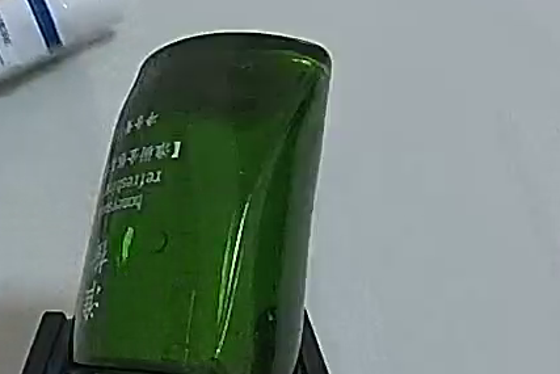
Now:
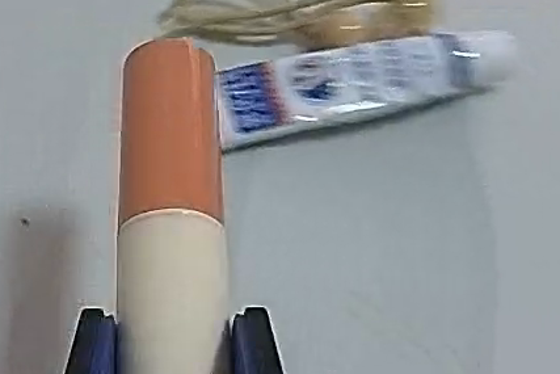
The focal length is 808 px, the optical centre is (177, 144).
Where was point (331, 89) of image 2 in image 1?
out of view
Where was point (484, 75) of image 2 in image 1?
[79, 25]
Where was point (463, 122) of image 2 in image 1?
[82, 78]
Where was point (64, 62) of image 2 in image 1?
out of view
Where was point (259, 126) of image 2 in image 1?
out of view
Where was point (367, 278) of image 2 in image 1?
out of view
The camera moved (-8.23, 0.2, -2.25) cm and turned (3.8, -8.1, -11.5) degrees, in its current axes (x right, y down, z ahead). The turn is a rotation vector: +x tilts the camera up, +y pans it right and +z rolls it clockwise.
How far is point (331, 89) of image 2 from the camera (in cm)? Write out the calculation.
Match in image 1: out of view, so can't triangulate
Estimated depth ~ 22.9 cm
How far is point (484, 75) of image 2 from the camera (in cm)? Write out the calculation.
Match in image 1: (79, 25)
Lens distortion: too large to triangulate
Estimated depth ~ 23.4 cm
